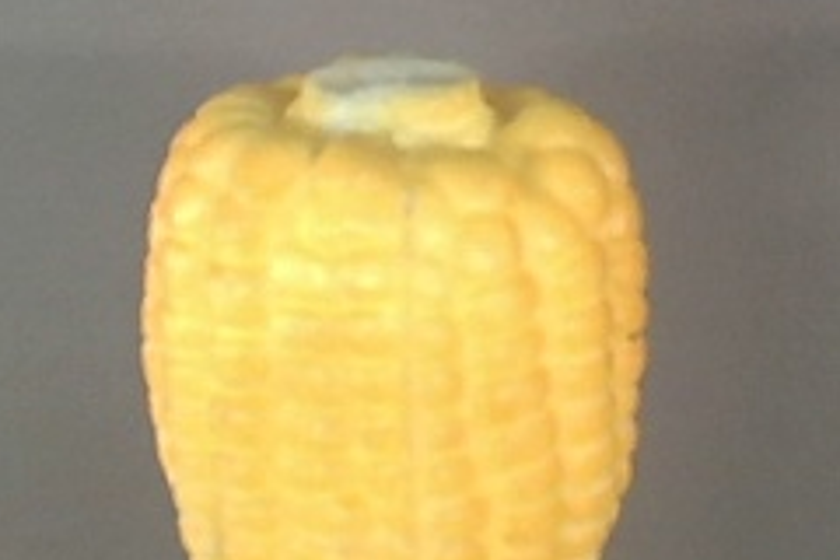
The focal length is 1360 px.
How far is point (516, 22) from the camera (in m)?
0.237
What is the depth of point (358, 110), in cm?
11.9
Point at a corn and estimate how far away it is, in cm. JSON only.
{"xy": [393, 313], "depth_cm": 11.1}
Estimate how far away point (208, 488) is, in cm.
12.0
